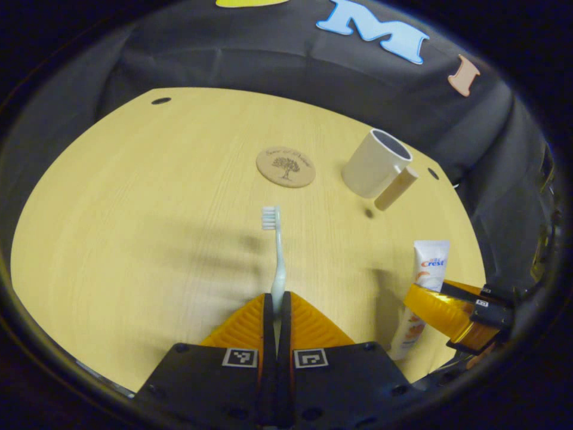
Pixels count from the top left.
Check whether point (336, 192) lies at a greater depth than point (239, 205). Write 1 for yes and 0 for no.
1
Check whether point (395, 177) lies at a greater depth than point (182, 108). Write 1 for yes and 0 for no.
0
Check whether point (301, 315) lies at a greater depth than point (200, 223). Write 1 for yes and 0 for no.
0
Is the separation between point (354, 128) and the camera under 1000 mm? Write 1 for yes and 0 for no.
1
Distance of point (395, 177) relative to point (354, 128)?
Around 323 mm
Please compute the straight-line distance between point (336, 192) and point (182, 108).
Around 420 mm
